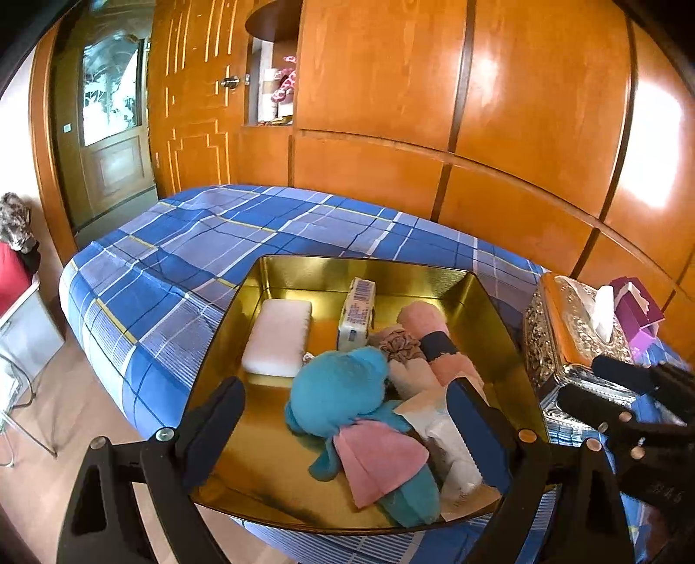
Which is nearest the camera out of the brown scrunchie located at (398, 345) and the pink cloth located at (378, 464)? pink cloth
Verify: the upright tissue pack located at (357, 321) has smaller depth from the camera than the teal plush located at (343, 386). No.
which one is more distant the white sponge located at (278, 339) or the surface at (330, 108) surface at (330, 108)
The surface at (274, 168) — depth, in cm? 65.6
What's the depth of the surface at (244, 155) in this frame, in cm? 66.7
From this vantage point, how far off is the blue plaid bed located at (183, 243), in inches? 16.4
